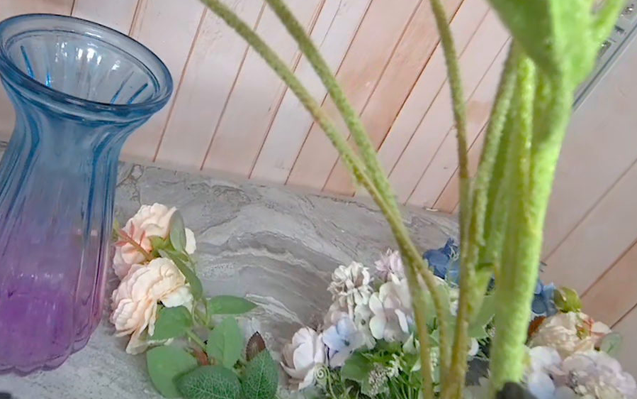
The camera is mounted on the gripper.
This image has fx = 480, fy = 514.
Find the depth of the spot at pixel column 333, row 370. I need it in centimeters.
Around 45.6 centimeters
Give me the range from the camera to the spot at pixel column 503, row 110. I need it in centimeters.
Around 10.7 centimeters
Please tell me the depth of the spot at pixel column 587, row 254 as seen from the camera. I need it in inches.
Around 33.1 inches
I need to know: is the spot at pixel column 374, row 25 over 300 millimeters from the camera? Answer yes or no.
Yes
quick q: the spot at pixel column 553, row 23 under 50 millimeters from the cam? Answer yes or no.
No
